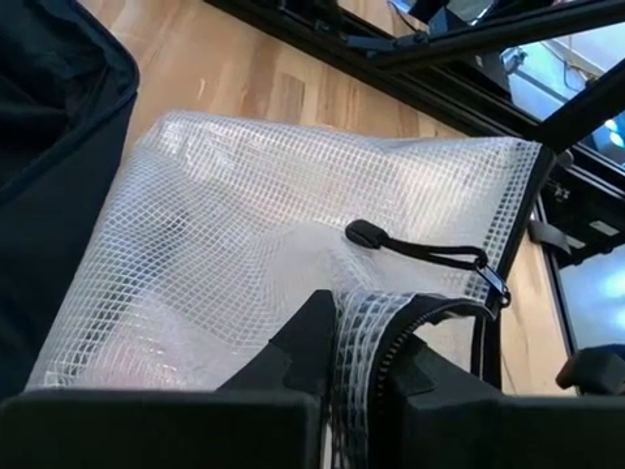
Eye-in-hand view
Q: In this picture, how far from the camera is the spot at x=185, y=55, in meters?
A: 0.354 m
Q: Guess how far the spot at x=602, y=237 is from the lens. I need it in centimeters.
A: 63.9 cm
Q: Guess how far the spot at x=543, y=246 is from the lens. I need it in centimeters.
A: 47.7 cm
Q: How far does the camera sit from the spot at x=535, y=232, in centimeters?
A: 47.5 cm
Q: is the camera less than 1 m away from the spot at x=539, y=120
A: yes
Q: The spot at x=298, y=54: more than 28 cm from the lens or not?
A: yes
